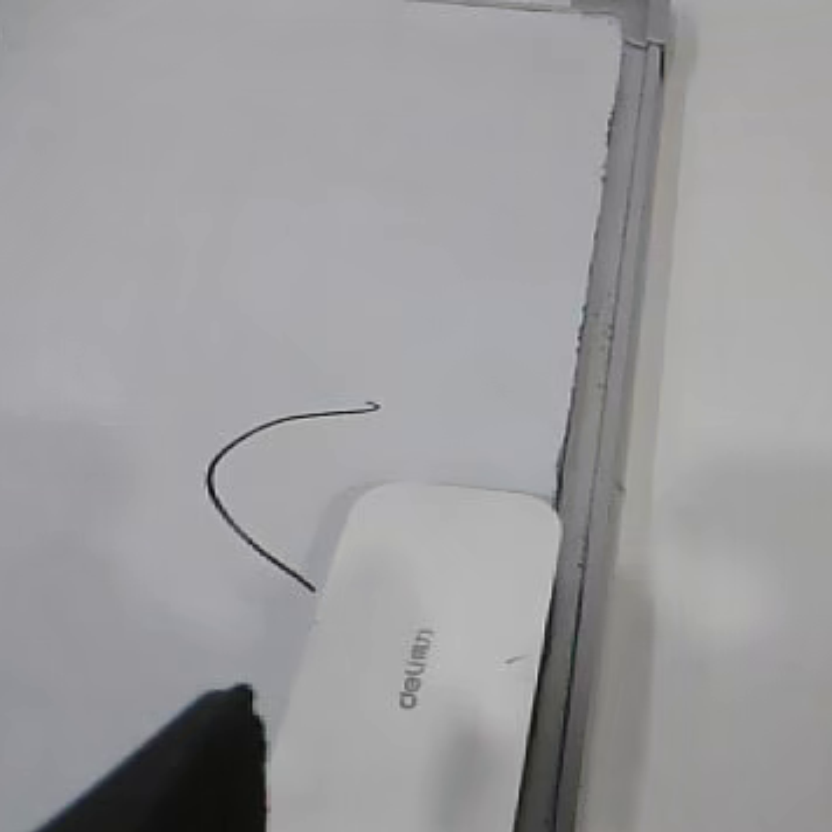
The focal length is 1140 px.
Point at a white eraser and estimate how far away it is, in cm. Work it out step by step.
Location: (417, 723)
Opposite edges: (289, 703), (527, 742)
Span in pixels = √((527 - 289)² + (742 - 703)²) = 241 px
Physical span ≈ 6.2 cm
Depth = focal length × physical span / span in pixels = 1140 × 6.2 / 241 = 29.3 cm
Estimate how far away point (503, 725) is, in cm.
29.0
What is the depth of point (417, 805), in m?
0.279
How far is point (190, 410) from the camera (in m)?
0.388
